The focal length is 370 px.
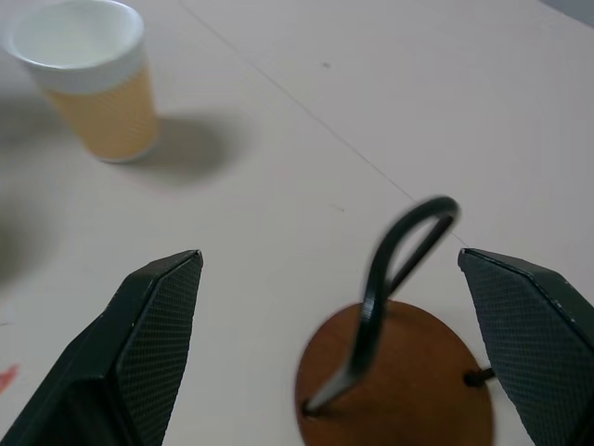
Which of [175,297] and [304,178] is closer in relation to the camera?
[175,297]

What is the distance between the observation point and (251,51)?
359 mm

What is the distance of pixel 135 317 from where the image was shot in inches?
2.55

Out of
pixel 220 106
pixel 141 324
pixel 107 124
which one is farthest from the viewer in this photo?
pixel 220 106

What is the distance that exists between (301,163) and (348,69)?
136 millimetres

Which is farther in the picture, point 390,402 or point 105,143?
point 105,143

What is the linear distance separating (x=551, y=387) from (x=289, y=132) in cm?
26.5

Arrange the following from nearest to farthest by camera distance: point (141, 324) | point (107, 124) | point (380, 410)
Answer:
point (141, 324), point (380, 410), point (107, 124)

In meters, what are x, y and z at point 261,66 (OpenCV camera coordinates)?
(-0.029, -0.148, 0.348)

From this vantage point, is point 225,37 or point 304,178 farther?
point 225,37

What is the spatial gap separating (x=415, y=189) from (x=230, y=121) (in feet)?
0.522

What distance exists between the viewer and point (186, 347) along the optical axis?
0.290ft

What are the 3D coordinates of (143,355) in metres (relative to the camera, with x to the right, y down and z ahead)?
(-0.026, 0.024, 0.065)

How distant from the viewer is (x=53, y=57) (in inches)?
8.89

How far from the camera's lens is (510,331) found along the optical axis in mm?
80

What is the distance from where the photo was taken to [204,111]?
1.007ft

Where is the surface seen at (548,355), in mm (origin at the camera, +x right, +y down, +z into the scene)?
(48, 25, 68)

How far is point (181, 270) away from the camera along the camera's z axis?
0.086 metres

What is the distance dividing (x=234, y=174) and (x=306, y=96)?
111 mm

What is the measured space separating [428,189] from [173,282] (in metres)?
0.249

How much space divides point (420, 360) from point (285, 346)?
0.253ft

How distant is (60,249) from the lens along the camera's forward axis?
228 millimetres

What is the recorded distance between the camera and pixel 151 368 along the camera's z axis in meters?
0.068
